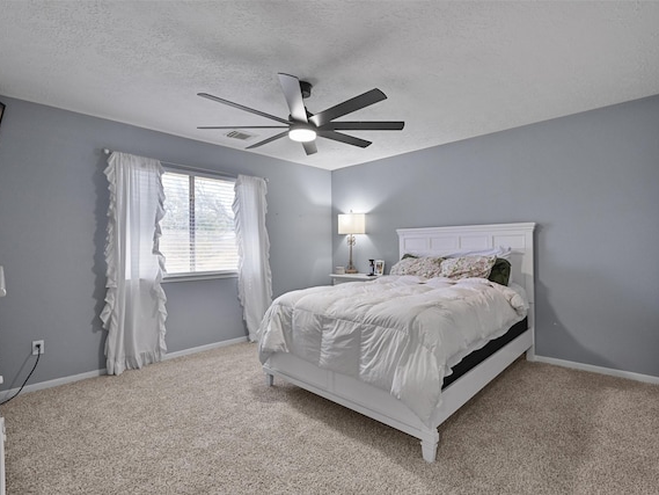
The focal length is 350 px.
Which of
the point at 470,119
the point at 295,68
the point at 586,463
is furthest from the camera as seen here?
the point at 470,119

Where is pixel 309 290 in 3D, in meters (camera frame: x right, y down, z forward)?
(-0.16, 0.36, 2.99)

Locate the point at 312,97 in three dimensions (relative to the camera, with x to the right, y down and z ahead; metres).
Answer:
(-0.14, -1.23, 2.91)

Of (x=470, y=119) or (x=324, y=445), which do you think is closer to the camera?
(x=324, y=445)

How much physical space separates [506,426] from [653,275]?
191 centimetres

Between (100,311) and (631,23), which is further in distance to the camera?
(100,311)

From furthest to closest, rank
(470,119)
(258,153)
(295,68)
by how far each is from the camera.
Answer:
(258,153)
(470,119)
(295,68)

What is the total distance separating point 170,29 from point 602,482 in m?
3.29

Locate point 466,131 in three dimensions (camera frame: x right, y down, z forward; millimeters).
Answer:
(1460, -1234, 3683)

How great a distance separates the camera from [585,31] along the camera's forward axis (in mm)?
1973

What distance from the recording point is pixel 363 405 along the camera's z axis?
2.20 m

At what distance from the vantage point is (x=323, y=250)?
17.8 ft

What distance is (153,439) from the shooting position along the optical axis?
2.18m

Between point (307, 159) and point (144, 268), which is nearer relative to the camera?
point (144, 268)

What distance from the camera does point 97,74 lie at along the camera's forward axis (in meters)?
2.59

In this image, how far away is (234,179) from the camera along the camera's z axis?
4248mm

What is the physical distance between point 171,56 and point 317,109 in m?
1.22

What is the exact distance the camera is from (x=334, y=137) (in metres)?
2.76

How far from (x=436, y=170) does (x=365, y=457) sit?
329 centimetres

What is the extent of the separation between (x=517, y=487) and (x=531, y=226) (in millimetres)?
2457

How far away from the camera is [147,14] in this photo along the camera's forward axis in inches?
75.9

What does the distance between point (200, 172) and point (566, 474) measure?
400 cm

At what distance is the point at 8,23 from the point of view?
6.63ft
